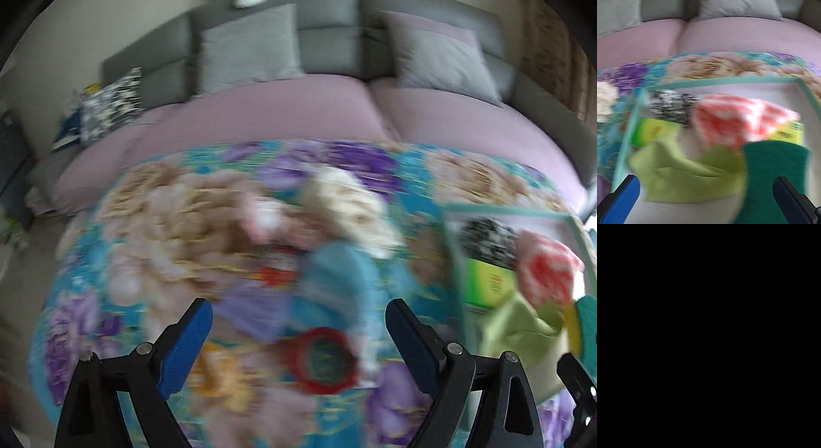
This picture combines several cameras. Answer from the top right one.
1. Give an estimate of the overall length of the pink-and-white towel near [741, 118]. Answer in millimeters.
115 millimeters
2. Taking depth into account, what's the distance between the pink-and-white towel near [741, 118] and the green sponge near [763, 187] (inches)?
3.2 inches
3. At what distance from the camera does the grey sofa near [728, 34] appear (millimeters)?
472 millimeters
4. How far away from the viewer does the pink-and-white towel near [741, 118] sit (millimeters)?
176 millimeters
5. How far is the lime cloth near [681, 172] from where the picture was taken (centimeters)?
17.3 centimeters
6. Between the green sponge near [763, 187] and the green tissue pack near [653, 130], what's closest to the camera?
the green sponge
